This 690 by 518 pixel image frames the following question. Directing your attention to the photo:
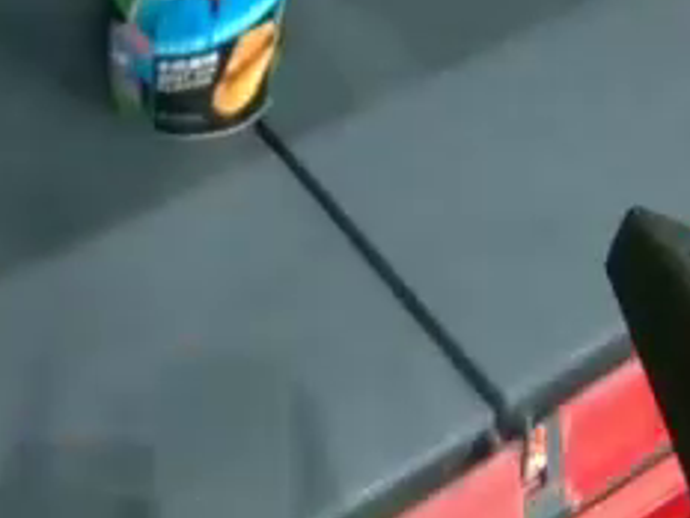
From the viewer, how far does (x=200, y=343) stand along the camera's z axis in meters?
0.318

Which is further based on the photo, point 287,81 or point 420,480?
point 287,81

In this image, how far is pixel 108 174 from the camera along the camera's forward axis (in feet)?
1.161

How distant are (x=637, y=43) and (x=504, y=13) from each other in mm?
53

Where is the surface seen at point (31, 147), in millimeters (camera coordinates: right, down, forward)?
(-116, -42, 355)

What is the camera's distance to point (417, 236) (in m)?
0.356

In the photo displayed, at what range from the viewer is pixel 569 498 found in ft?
1.139

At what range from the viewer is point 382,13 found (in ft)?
1.357

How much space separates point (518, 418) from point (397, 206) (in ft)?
0.285

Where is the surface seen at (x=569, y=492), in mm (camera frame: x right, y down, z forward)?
(71, 77, 345)

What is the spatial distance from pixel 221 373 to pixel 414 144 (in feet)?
0.397

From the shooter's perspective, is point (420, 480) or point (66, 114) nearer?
point (420, 480)

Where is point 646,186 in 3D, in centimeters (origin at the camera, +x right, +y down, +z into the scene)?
(10.5, -2.6, 38.6)

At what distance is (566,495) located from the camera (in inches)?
13.58

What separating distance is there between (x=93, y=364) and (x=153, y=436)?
0.104 feet

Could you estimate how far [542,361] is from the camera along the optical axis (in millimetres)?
334

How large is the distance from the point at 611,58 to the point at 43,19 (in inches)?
8.90

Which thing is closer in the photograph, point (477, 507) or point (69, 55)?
point (477, 507)

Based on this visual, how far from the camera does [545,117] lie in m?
0.397

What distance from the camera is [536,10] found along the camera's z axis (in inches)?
16.85

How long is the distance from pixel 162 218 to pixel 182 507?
0.107m
